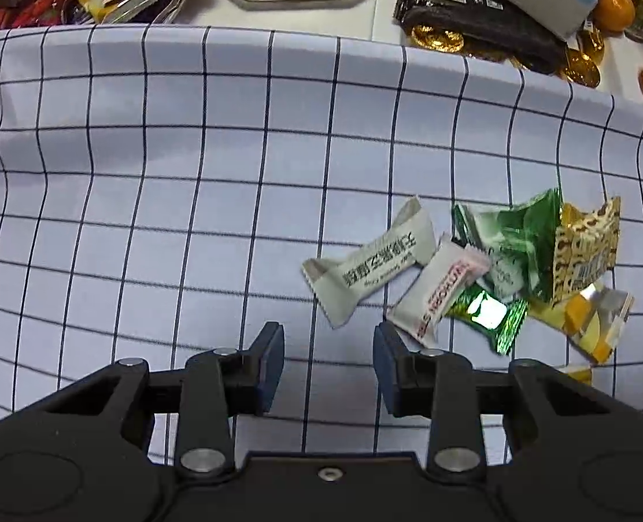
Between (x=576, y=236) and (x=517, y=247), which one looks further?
(x=517, y=247)

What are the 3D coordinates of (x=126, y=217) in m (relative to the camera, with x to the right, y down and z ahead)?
(-0.131, -0.028, 0.268)

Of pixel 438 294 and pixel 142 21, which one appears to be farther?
pixel 142 21

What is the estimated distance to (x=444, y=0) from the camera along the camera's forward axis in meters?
0.272

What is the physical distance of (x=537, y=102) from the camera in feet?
0.843

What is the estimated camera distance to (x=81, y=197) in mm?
272

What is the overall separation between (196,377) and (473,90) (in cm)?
24.9

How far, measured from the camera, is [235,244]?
0.867 feet

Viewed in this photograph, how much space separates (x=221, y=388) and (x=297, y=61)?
0.218 meters

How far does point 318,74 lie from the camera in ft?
0.824

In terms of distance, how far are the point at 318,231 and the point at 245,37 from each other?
130mm

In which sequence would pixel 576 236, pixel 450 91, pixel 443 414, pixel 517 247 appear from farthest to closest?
pixel 450 91 > pixel 517 247 > pixel 576 236 > pixel 443 414

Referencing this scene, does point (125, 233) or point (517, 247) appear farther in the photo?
point (125, 233)

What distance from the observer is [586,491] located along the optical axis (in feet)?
0.157

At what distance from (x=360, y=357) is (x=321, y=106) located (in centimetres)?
15.9

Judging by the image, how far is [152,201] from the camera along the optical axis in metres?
0.271

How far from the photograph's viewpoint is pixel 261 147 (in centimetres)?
27.4

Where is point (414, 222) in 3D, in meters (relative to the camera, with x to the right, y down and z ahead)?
(0.054, -0.022, 0.246)

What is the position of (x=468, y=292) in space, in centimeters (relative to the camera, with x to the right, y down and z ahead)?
(8.6, 1.9, 24.4)

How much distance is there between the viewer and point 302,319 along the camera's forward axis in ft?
0.833

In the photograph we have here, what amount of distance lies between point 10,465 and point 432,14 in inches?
13.08

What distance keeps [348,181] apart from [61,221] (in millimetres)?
206

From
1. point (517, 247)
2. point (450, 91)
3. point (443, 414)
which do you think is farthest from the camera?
point (450, 91)
